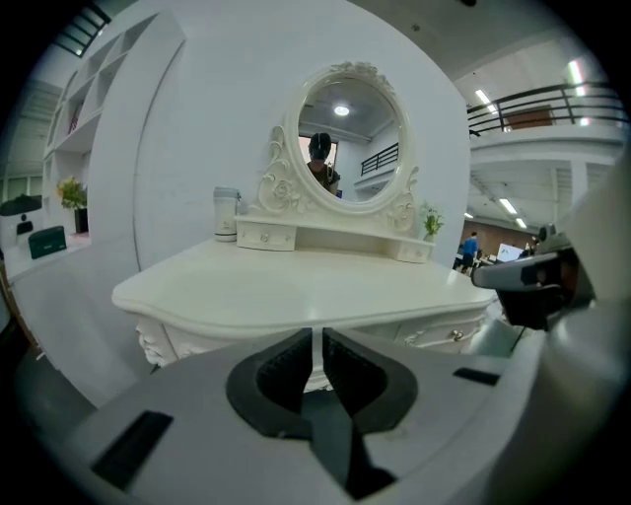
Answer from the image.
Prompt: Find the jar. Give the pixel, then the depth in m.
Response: (x=226, y=213), 0.43 m

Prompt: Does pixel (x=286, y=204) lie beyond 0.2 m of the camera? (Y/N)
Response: Y

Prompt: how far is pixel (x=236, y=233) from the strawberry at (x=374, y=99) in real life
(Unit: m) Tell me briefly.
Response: I don't see any strawberry in this image.

